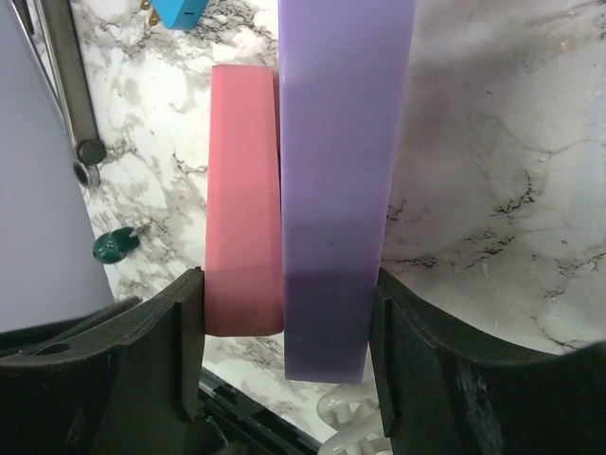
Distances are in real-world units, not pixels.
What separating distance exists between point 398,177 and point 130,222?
0.32m

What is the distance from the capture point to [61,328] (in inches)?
6.45

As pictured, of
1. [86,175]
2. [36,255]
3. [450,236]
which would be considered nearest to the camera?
[450,236]

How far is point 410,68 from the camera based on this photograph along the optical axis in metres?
0.15

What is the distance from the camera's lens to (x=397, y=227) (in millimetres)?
180

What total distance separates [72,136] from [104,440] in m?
0.37

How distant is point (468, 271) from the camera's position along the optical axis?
0.16 m

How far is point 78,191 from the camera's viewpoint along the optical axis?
1.674 ft

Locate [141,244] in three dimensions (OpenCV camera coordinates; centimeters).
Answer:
(-17.4, 1.5, 39.2)

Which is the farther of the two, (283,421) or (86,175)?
(86,175)

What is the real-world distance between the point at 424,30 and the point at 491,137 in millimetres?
49

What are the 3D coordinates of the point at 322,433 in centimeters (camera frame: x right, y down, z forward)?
(1.3, 15.4, 27.9)

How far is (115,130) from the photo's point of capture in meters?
0.35

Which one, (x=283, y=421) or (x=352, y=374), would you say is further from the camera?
(x=283, y=421)

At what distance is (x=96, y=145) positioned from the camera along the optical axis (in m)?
0.37

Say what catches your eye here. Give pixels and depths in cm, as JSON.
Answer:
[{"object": "wedge", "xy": [244, 199], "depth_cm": 14.8}, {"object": "bar", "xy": [336, 190], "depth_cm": 10.4}]

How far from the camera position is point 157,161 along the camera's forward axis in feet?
1.03

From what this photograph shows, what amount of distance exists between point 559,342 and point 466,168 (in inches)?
3.11
